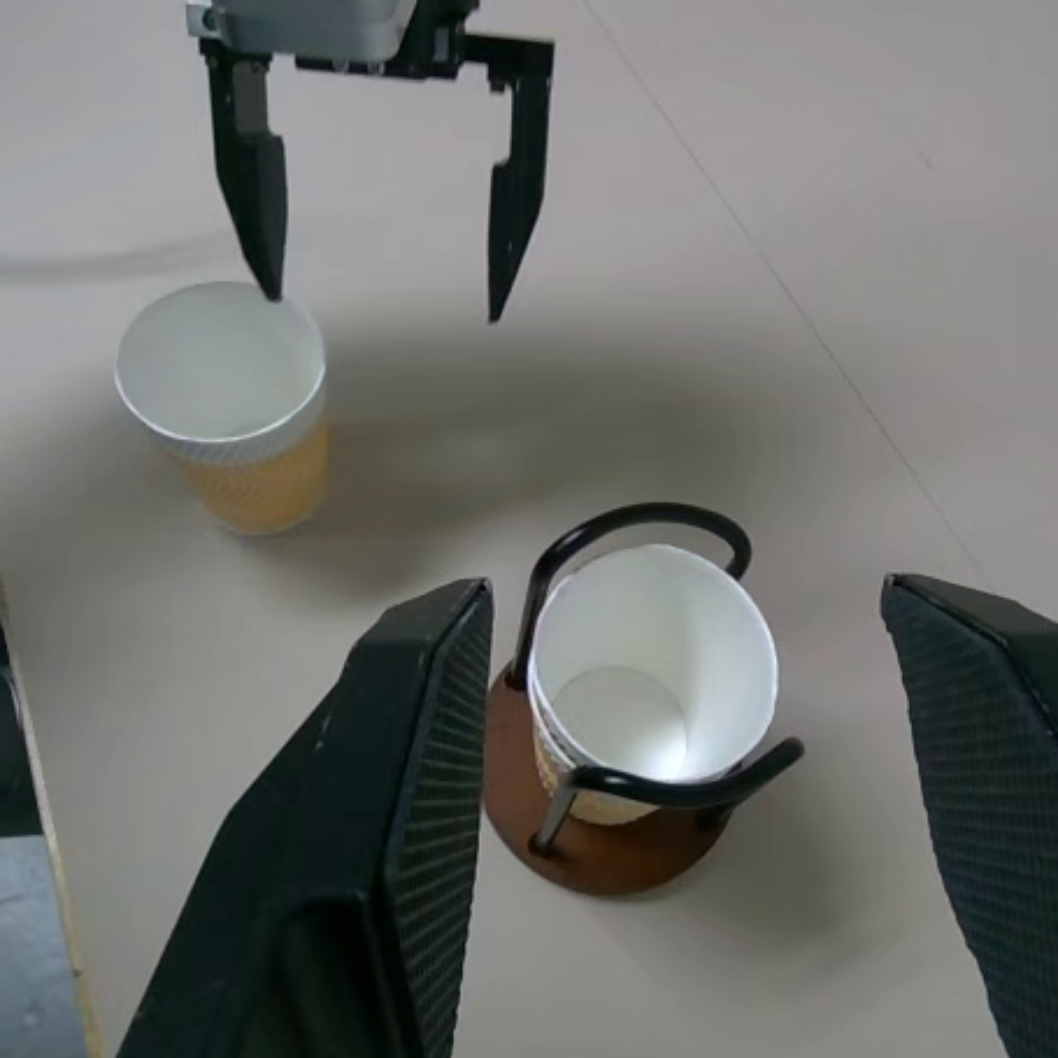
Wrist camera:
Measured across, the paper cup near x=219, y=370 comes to 6.6 cm.
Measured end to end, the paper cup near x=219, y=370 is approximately 9.3 cm.
